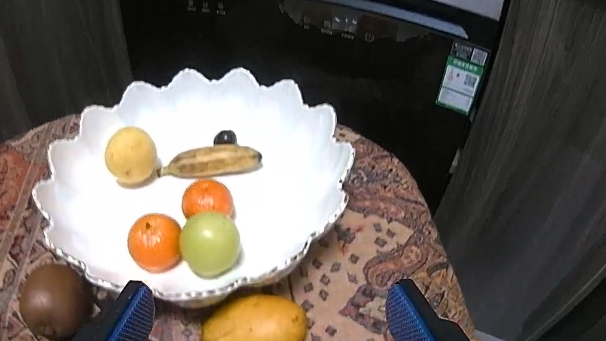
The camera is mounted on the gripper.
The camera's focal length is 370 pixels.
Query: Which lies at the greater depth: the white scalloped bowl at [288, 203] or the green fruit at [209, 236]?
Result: I'd go with the white scalloped bowl.
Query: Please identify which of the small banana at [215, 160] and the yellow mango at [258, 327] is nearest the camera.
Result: That would be the yellow mango.
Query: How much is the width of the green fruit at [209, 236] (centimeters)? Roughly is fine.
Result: 5 centimetres wide.
